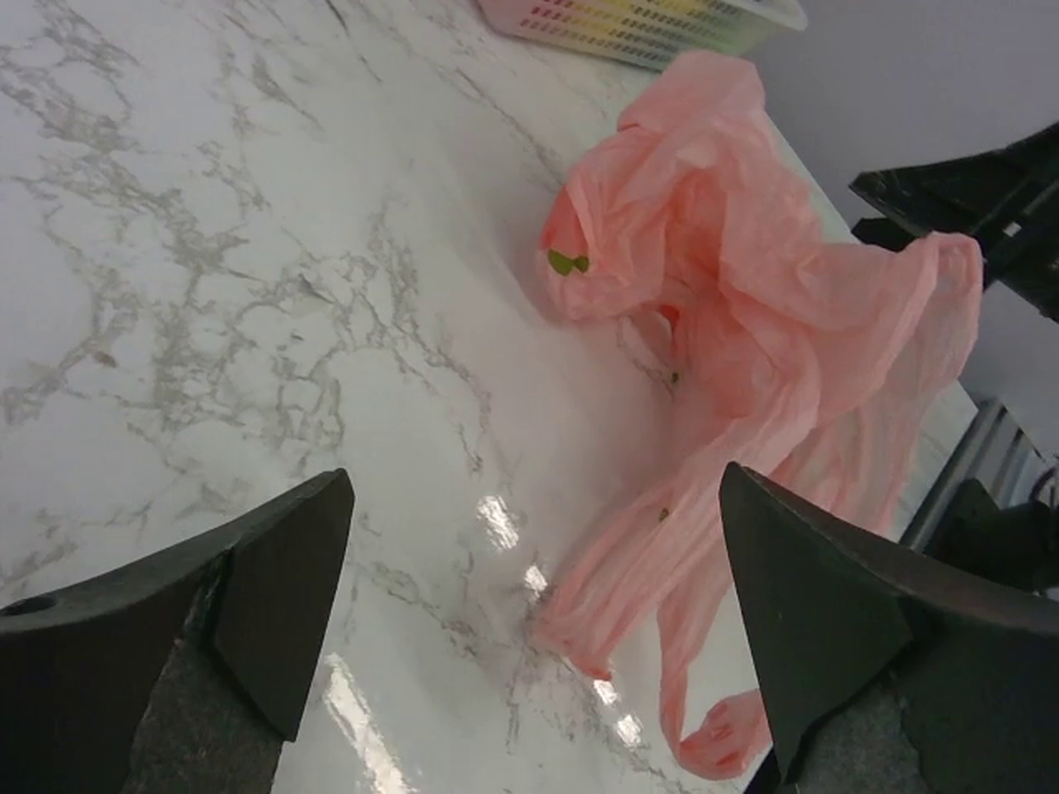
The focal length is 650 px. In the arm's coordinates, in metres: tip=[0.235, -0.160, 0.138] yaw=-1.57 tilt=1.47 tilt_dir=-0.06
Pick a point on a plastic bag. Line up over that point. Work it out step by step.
Plastic bag: pixel (811, 351)
Spot straight below the gripper: (355, 611)
Error right in the image ≈ 0.167 m
Error up in the image ≈ 0.118 m
Image right, in the arm's axes = (cos(yaw), sin(yaw)) = (cos(-1.57), sin(-1.57)) = (0.001, -1.000)
Image up, in the arm's axes = (-sin(yaw), cos(yaw)) = (1.000, 0.001)
Move = error right × image right + error up × image up = 0.167 × (0.001, -1.000) + 0.118 × (1.000, 0.001) = (0.118, -0.167) m
New position = tip + move = (0.235, -0.160) + (0.118, -0.167) = (0.353, -0.327) m
Length of the move = √(0.118² + (-0.167)²) = 0.204 m
Lined up before the move (within 0.02 m)? 0.204 ≥ 0.02, so no
